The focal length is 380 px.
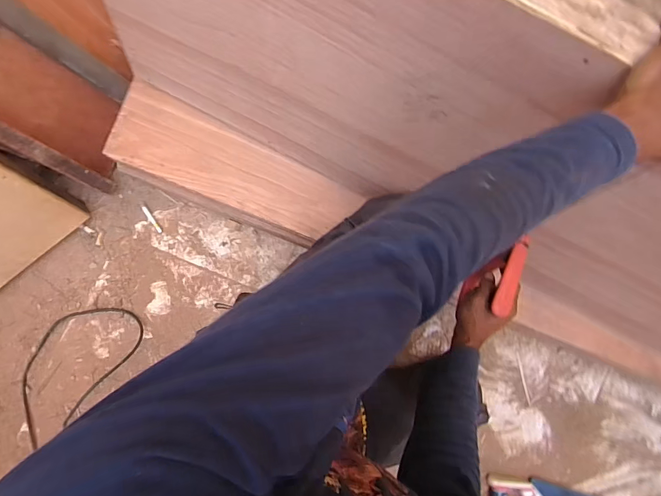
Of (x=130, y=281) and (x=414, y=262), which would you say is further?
(x=130, y=281)

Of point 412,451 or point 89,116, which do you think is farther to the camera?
point 89,116

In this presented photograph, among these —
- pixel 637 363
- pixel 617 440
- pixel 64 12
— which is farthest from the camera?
pixel 617 440

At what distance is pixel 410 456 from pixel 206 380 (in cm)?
43.2

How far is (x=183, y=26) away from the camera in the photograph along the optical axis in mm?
531

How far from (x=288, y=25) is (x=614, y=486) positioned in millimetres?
1205

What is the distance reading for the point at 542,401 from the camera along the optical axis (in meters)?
0.91

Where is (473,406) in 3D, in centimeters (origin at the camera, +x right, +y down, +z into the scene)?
(20.1, 22.5, 53.6)

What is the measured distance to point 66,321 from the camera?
2.741 ft

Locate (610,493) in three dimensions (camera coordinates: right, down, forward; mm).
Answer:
(672, 594, 915)

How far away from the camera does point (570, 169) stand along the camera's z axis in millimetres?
283

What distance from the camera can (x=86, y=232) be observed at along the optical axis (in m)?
0.84

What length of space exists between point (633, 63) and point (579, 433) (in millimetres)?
894

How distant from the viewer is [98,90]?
2.561ft

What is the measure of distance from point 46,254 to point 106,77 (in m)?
0.40

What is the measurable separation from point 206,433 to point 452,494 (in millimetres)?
419

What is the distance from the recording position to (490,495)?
0.88 meters

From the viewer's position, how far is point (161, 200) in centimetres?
85.2

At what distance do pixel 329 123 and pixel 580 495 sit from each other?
3.388ft

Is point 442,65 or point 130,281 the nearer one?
point 442,65

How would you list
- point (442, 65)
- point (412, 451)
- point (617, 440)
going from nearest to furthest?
point (442, 65) → point (412, 451) → point (617, 440)

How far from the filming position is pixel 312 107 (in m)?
0.56

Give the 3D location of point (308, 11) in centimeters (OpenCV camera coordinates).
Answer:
(-2.5, -25.8, 42.9)
